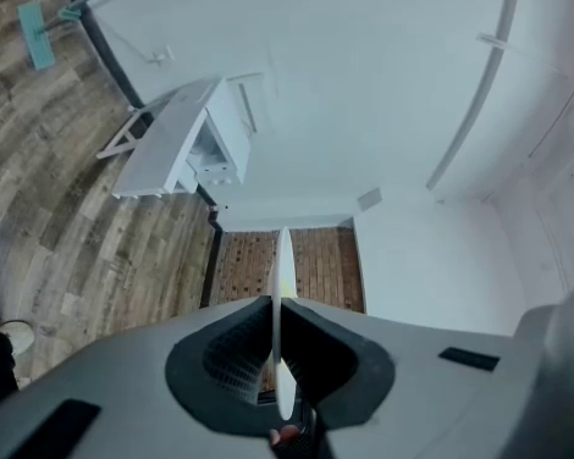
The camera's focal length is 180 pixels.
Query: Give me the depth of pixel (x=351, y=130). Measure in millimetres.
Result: 996
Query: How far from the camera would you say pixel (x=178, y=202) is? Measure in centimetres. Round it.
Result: 131
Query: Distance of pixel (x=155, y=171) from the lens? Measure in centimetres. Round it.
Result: 40
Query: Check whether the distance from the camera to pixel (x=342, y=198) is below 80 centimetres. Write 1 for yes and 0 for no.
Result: 0
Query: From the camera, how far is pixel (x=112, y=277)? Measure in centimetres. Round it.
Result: 75
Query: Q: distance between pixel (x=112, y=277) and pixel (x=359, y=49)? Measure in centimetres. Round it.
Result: 169
